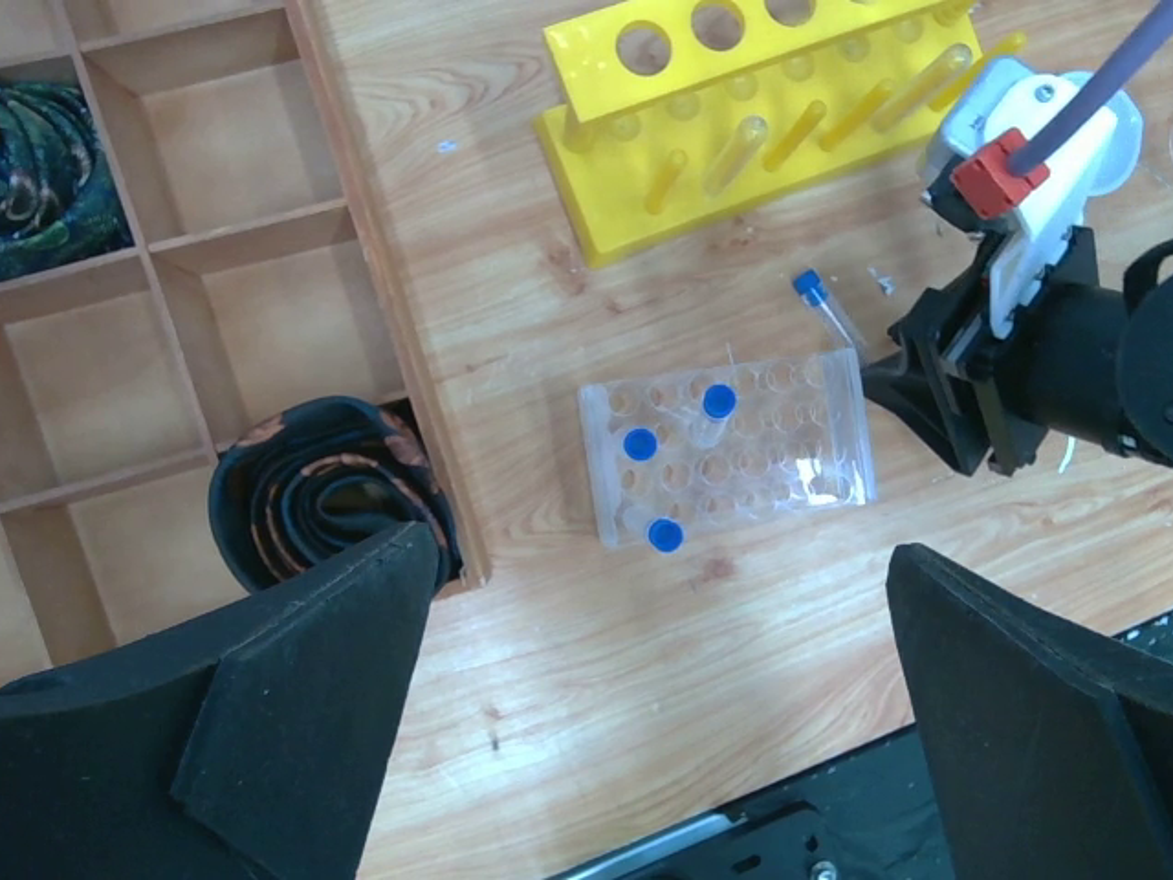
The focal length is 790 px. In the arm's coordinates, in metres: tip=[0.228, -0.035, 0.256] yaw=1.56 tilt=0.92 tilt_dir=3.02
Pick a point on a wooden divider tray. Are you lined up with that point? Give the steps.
Wooden divider tray: pixel (72, 380)
Going straight down, the gripper lands at: (592, 505)
Offset right in the image ≈ -0.236 m
Offset up in the image ≈ 0.050 m
Image right, in the arm's axes = (cos(yaw), sin(yaw)) = (cos(1.56), sin(1.56)) = (0.011, 1.000)
Image up, in the arm's axes = (-sin(yaw), cos(yaw)) = (-1.000, 0.011)
Move = offset right × image right + offset up × image up = -0.236 × (0.011, 1.000) + 0.050 × (-1.000, 0.011) = (-0.053, -0.235) m
Goal = tip + move = (0.228, -0.035) + (-0.053, -0.235) = (0.175, -0.270) m
Length of the move = √((-0.053)² + (-0.235)²) = 0.241 m
Lined up (within 0.02 m)? 0.241 ≥ 0.02, so no
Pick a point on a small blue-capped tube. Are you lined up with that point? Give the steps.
Small blue-capped tube: pixel (816, 297)
Going straight down, the gripper lands at: (592, 505)
Offset right in the image ≈ 0.111 m
Offset up in the image ≈ 0.106 m
Image right, in the arm's axes = (cos(yaw), sin(yaw)) = (cos(1.56), sin(1.56)) = (0.011, 1.000)
Image up, in the arm's axes = (-sin(yaw), cos(yaw)) = (-1.000, 0.011)
Move = offset right × image right + offset up × image up = 0.111 × (0.011, 1.000) + 0.106 × (-1.000, 0.011) = (-0.105, 0.112) m
Goal = tip + move = (0.228, -0.035) + (-0.105, 0.112) = (0.123, 0.077) m
Length of the move = √((-0.105)² + 0.112²) = 0.154 m
Lined up (within 0.02 m)? 0.154 ≥ 0.02, so no
